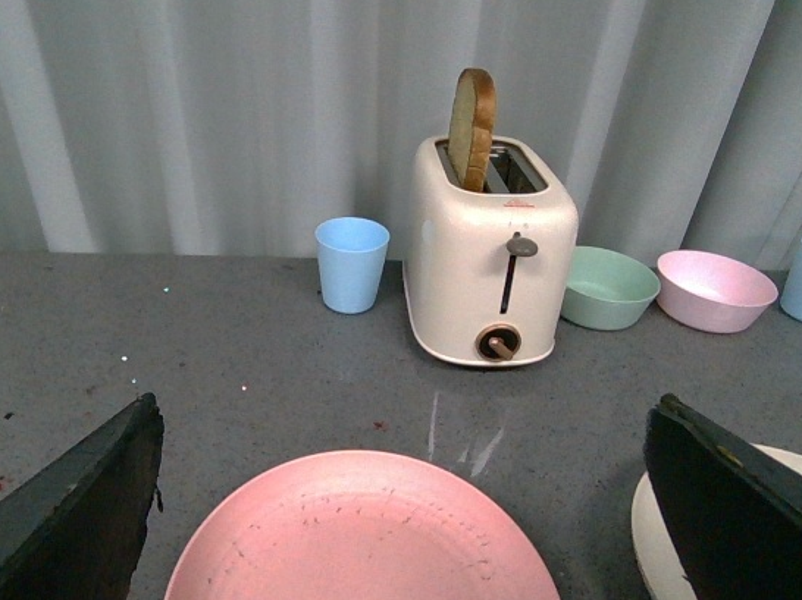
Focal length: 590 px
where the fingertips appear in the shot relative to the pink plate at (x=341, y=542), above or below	above
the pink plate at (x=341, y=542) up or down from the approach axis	down
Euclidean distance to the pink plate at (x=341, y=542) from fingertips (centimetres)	32.9
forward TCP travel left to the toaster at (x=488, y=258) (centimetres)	35.4
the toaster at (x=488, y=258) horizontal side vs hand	right
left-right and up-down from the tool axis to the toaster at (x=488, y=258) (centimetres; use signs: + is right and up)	(10.6, -14.7)
